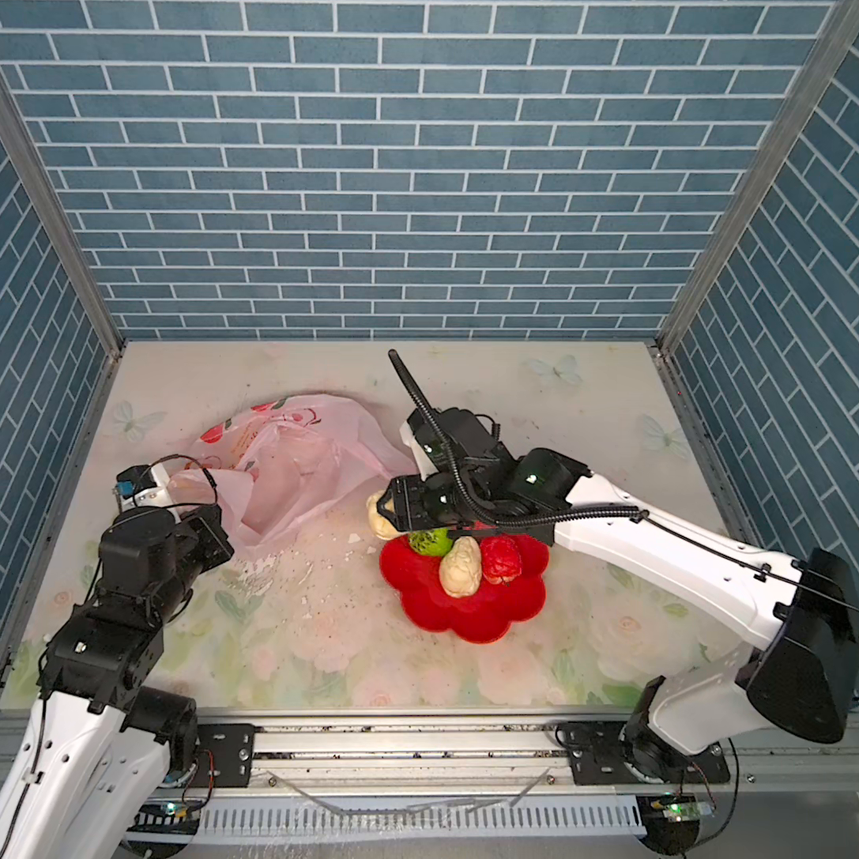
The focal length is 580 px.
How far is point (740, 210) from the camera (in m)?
1.006
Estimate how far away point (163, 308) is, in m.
1.212
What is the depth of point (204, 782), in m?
0.726
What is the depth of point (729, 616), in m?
0.459
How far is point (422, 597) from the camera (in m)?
0.880
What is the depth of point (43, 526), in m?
1.008
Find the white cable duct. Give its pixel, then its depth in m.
(580, 811), 0.718 m
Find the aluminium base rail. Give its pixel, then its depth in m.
(796, 805), 0.763 m
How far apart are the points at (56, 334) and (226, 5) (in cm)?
62.6
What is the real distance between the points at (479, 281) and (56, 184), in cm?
77.9
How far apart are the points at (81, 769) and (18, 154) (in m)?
0.876
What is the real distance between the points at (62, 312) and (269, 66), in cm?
58.1
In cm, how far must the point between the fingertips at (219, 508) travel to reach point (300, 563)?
22.0
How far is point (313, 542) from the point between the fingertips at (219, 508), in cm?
23.3
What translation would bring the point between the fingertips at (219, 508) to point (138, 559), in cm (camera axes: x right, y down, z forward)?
-1.3, 0.0, -23.4
